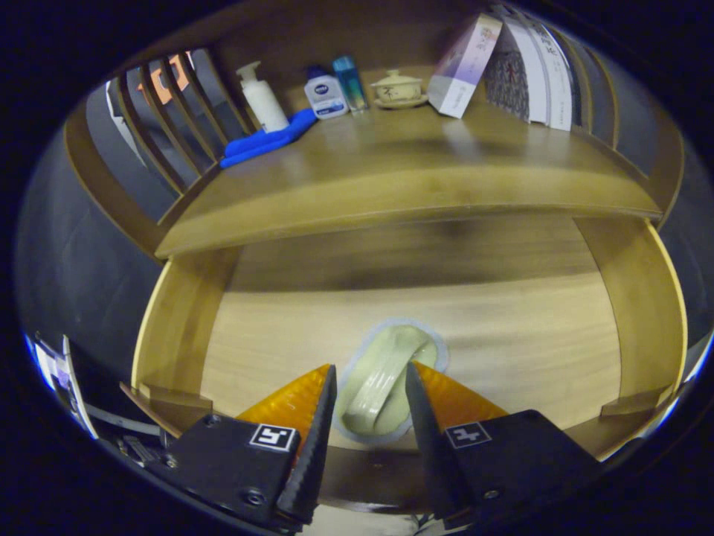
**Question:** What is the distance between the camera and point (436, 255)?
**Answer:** I'd estimate 24.7 cm.

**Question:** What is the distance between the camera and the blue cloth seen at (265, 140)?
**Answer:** I'd estimate 29.4 cm.

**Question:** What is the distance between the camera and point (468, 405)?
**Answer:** I'd estimate 8.1 cm.

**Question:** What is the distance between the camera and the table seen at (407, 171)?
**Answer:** I'd estimate 16.8 cm.

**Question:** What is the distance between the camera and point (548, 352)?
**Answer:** I'd estimate 15.2 cm.

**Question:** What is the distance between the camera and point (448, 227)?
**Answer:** I'd estimate 26.4 cm.

